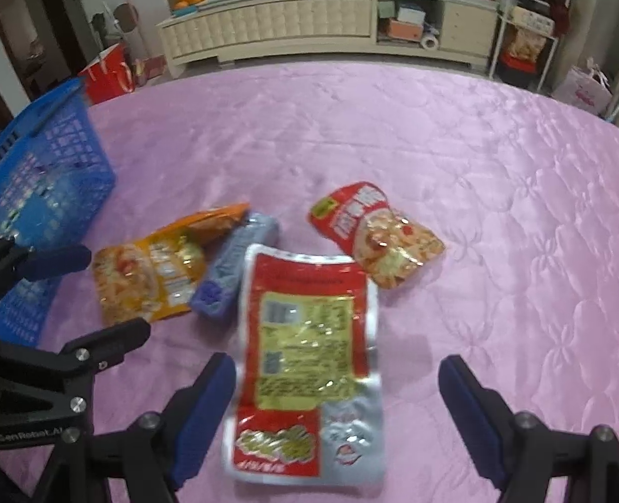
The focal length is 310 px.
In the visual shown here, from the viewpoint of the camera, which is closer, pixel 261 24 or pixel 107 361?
pixel 107 361

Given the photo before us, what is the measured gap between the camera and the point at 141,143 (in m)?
0.314

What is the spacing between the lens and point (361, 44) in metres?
1.211

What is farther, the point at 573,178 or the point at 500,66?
the point at 500,66

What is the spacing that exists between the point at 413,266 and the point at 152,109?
40.1cm

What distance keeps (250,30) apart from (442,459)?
1.651 m

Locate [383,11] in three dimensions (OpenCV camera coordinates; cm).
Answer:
(30.5, -112.1, 107.3)

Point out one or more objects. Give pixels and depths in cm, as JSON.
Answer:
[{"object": "red bag", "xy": [110, 75], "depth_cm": 115.2}, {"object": "cream low cabinet", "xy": [285, 24], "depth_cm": 116.6}, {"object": "large pouch", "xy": [305, 361], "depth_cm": 15.6}, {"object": "orange bag", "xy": [155, 270], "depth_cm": 19.2}]

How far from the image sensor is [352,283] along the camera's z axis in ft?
0.597

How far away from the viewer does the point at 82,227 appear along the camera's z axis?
0.242 meters

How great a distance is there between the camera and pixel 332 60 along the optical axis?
4.129 feet

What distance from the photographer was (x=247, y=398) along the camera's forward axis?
0.147 meters

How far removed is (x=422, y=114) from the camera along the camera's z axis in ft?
0.925

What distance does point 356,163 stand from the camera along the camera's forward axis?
0.809ft

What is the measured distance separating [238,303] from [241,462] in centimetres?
9.2

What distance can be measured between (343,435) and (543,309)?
154mm

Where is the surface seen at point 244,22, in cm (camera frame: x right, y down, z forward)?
(-33.8, -111.0, 116.0)

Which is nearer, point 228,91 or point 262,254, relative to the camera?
point 262,254
